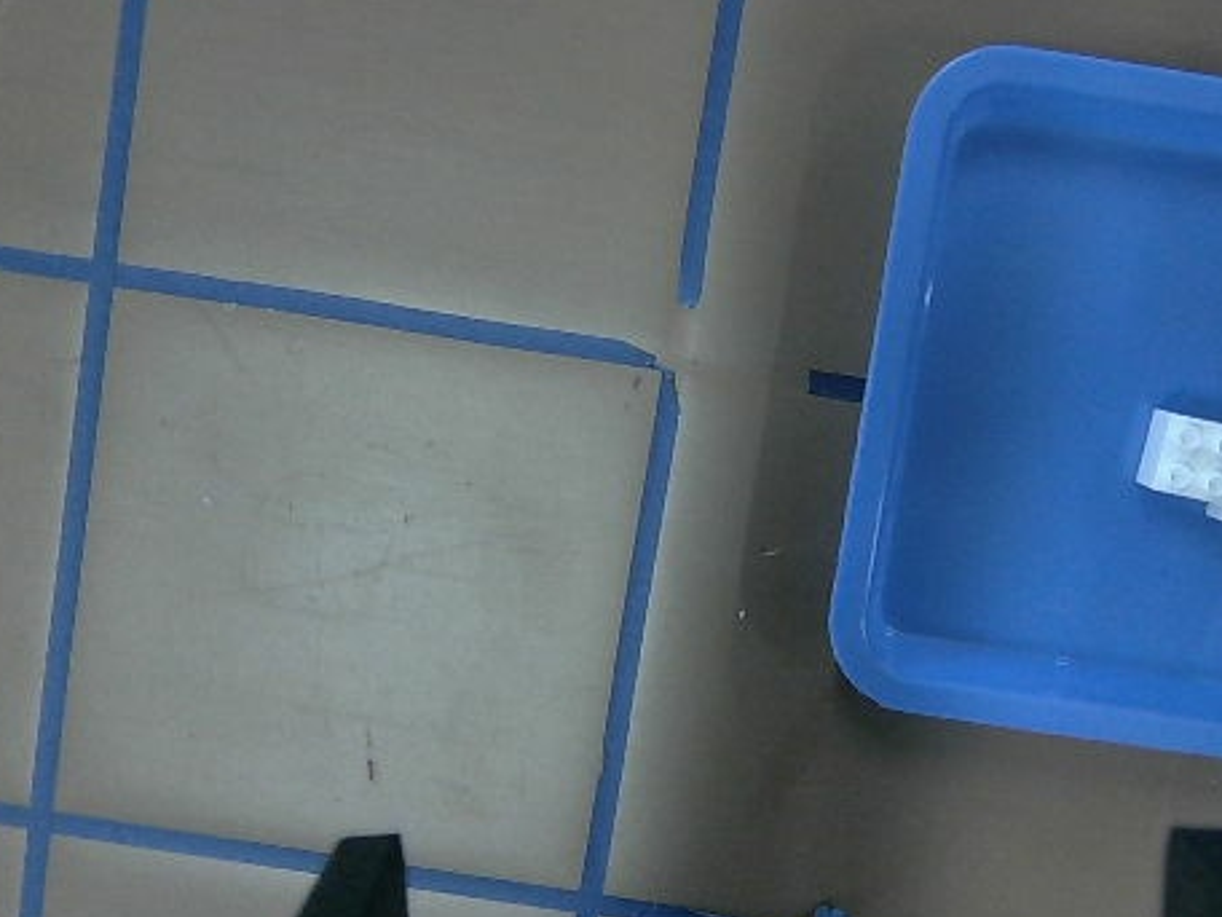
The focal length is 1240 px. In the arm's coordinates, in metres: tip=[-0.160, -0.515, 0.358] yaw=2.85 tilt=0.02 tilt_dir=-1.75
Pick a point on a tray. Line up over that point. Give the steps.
Tray: at (904, 636)
Spot straight below the gripper: (727, 458)
Error right in the image ≈ 0.074 m
Error up in the image ≈ -0.077 m
Image right, in the arm's axes = (cos(yaw), sin(yaw)) = (cos(2.85), sin(2.85)) = (-0.958, 0.287)
Image up, in the arm's axes = (-sin(yaw), cos(yaw)) = (-0.287, -0.958)
Move = error right · image right + error up · image up = 0.074 · (-0.958, 0.287) + (-0.077) · (-0.287, -0.958) = (-0.049, 0.095) m
Target = tip + move = (-0.160, -0.515) + (-0.049, 0.095) = (-0.209, -0.420) m
Distance to move = √((-0.049)² + 0.095²) = 0.107 m
Lined up already (within 0.02 m)? 0.107 ≥ 0.02, so no
